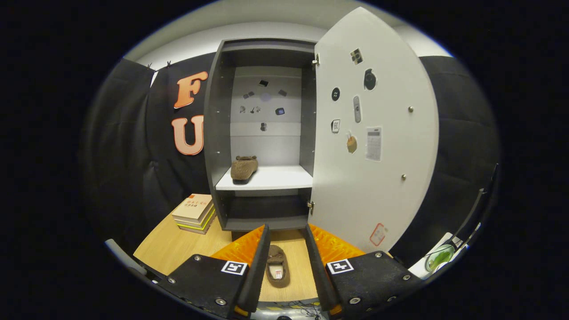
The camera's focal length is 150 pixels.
- Is the surface at (328, 214) more in the foreground than the surface at (249, 136)? (yes/no)
- Yes.
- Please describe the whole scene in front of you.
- I'm facing a dark grey cabinet with its white door swung open and small stickers on the door and back panel. A brown shoe sits on the white shelf, and another is down by my orange gripper fingers. To the left there is a stack of books, with the letters F and U on a dark curtain above it.
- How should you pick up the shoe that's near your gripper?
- Grip its sides gently.
- Which one's further back, the white shelf at (279, 178) or the shoe cabinet at (217, 133)?
- The white shelf.
- Which sits further from the lens, the surface at (281, 274) or the surface at (302, 259)?
- The surface at (302, 259).
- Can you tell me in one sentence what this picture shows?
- It shows my gripper in front of an open cabinet, with one brown shoe on a shelf and another between my jaws.
- please estimate depth for the surface at (214, 66)
A rough figure will do.
- 311 mm.
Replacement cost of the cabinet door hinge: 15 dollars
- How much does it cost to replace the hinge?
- Replacing the hinge costs 15 dollars.
